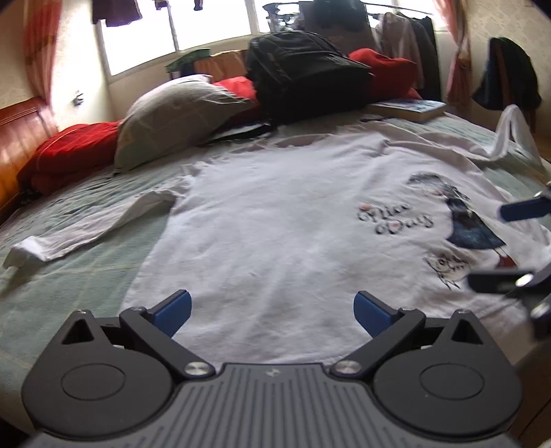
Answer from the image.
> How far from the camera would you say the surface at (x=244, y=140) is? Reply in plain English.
The surface at (x=244, y=140) appears at a camera distance of 23.4 in.
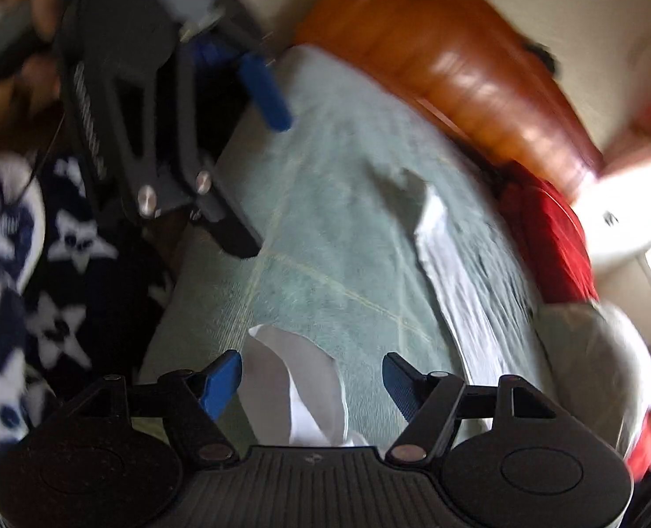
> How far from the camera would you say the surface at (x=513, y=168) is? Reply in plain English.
The surface at (x=513, y=168) appears at a camera distance of 40.0 in.
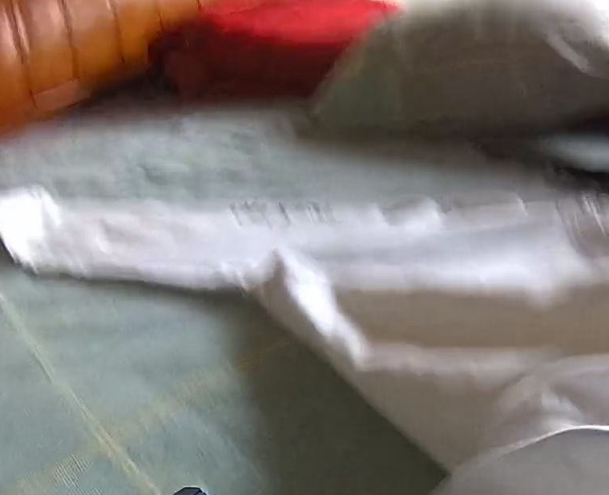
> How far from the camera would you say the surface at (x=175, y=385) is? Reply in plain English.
The surface at (x=175, y=385) appears at a camera distance of 11.4 in.
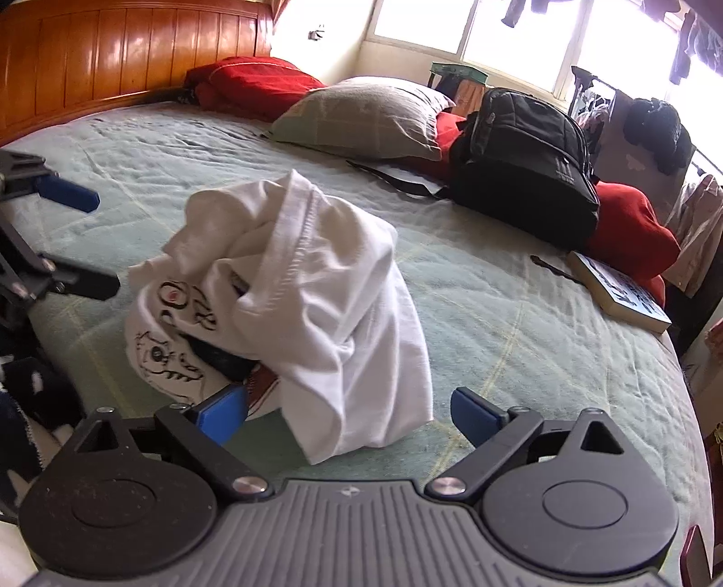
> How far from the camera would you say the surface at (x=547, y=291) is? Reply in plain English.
The surface at (x=547, y=291) appears at a camera distance of 17.9 in.
